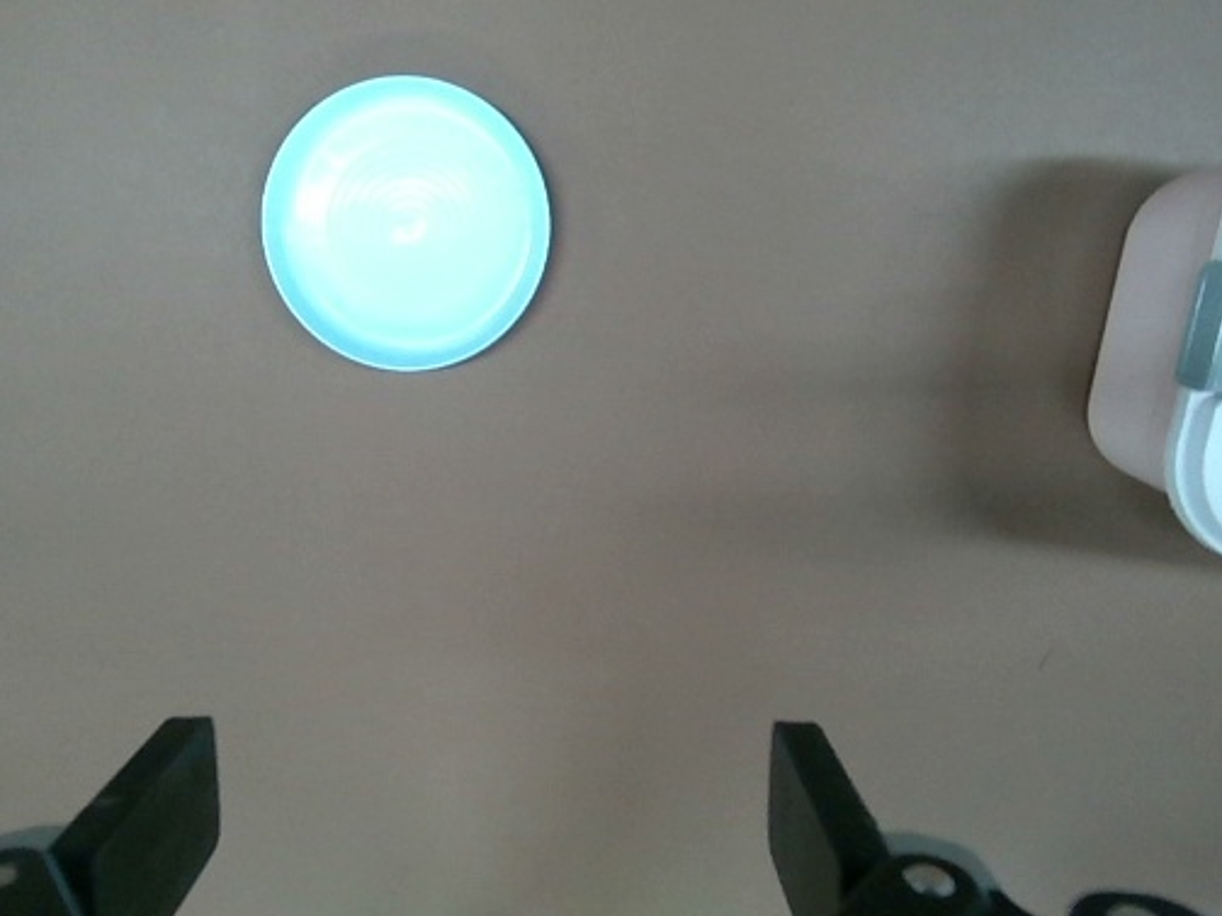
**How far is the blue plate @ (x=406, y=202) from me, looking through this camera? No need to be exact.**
Roughly 61 cm from the viewpoint.

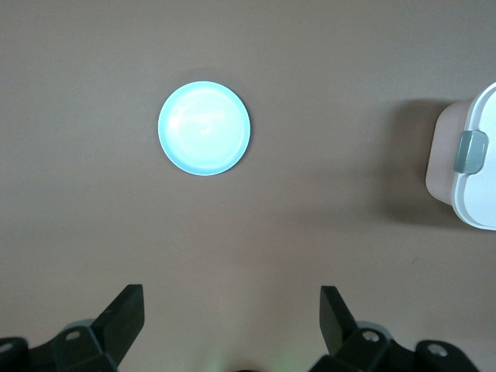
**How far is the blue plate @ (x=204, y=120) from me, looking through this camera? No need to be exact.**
Roughly 61 cm from the viewpoint.

